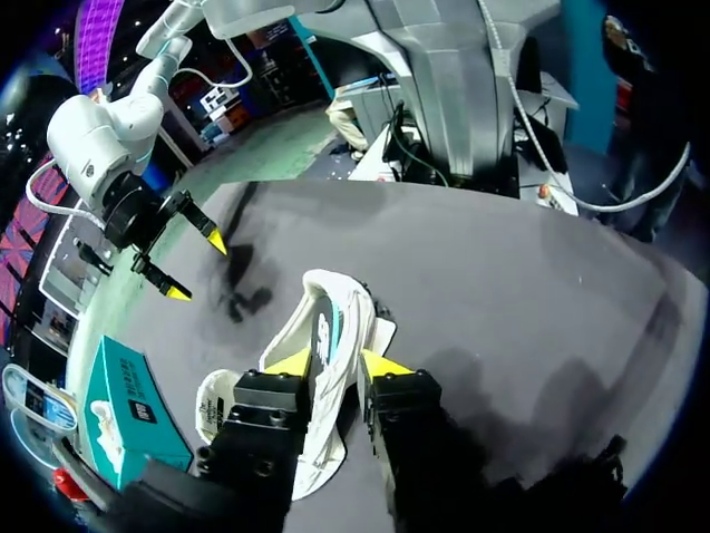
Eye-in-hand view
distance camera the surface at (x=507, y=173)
0.617 metres from the camera.
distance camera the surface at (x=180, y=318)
0.437 metres from the camera.
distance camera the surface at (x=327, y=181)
0.501 metres from the camera.
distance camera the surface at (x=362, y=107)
1.007 metres from the camera.
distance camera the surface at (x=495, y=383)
0.202 metres from the camera.
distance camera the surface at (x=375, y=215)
0.393 metres from the camera.
